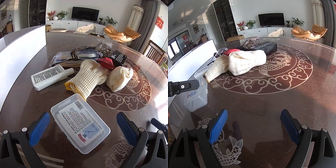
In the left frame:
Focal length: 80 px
Point (91, 130) vs the tabletop at (20, 98): is the first one nearer the camera?
Answer:
Yes.
What is the depth value of point (99, 33)? Roughly is fine. Use a full sentence.
Answer:
Measured from the camera, point (99, 33) is 2268 mm away.
Say the depth of point (17, 112). Roughly is fine. Use a full sentence.
Answer:
The z-distance from the camera to point (17, 112) is 116 mm.
How far off is point (30, 81) from whoever took this picture? Roughly is fine. Use a full sentence.
Answer:
In this image, the depth of point (30, 81) is roughly 171 mm.
Tell me the distance between the camera and point (59, 54). Roughly is fine. Use a full sentence.
Answer:
From the lens, point (59, 54) is about 213 mm away.
please estimate depth for point (51, 28)
Roughly is fine. Use a full sentence.
Answer:
The distance from the camera to point (51, 28) is 2172 mm.
How far away from the viewer does point (44, 30) sit? Roughly is fine. Use a full sentence.
Answer:
Measured from the camera, point (44, 30) is 248 mm away.
Compute the norm of the vector from point (99, 33) to the tabletop at (20, 98). Roughly is fine. Use a full sentence.
Answer:
From point (99, 33) to the tabletop at (20, 98) it is 2849 mm.
